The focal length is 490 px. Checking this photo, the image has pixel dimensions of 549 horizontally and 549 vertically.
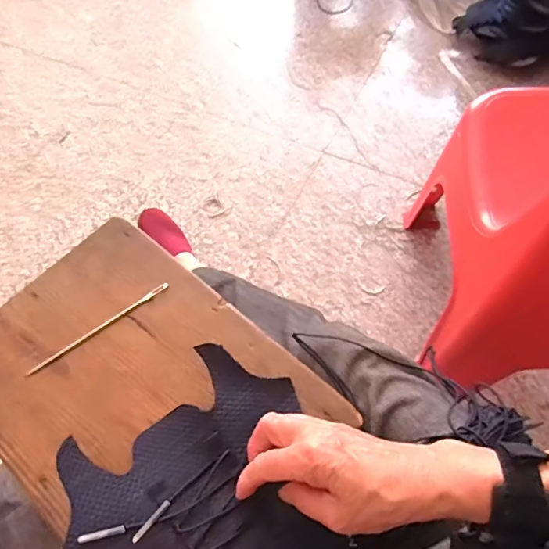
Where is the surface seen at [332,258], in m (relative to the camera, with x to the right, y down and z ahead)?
(0.116, -0.032, 0.969)

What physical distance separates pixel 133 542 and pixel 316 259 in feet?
2.213

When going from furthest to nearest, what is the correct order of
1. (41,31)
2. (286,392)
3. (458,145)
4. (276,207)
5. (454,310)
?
(41,31)
(276,207)
(458,145)
(454,310)
(286,392)

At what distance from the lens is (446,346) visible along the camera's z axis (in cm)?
65.4

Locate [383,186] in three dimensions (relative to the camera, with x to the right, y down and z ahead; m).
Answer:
(0.234, -0.189, 1.048)

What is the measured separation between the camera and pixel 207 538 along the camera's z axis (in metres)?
0.374

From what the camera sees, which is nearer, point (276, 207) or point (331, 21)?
point (276, 207)

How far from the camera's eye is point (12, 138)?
114.4 cm

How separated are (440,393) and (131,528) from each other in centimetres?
32.5

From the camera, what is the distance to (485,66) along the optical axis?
3.990 feet

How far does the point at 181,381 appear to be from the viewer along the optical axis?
0.438 m

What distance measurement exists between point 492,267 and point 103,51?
116.5cm

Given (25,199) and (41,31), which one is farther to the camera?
(41,31)

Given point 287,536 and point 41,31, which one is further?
point 41,31

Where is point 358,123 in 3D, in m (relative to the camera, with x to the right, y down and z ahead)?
(0.197, -0.355, 1.145)

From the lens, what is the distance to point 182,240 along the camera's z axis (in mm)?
912

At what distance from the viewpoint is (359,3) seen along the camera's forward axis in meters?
1.366

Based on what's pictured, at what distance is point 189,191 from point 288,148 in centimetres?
24.7

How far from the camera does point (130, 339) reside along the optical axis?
0.460 meters

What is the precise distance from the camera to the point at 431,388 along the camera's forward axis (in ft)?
1.702

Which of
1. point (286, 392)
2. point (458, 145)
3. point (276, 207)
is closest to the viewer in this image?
point (286, 392)

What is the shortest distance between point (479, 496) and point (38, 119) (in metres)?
1.226

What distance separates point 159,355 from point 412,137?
878 mm
